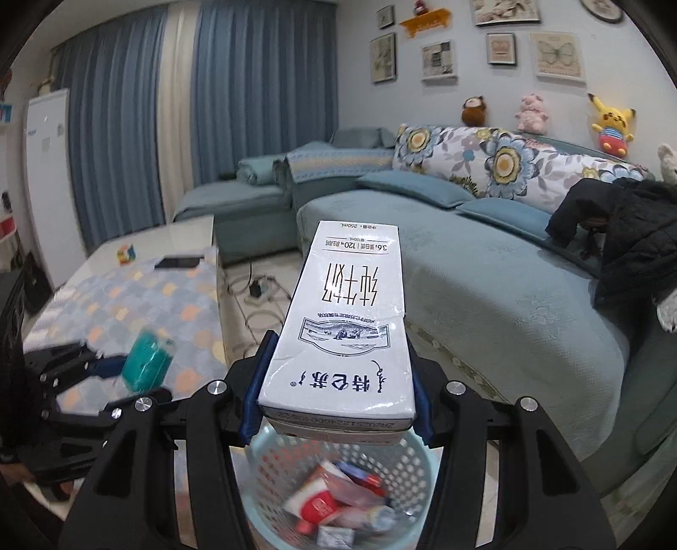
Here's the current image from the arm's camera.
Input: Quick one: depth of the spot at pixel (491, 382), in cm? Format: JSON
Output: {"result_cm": 51}
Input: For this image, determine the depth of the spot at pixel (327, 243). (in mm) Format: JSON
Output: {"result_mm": 155}
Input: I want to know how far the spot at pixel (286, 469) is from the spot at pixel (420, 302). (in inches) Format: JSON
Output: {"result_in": 21}
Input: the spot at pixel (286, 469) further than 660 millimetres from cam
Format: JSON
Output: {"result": false}
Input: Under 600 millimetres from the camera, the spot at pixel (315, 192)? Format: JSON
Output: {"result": false}
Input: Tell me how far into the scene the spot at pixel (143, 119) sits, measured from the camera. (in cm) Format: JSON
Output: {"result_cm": 151}
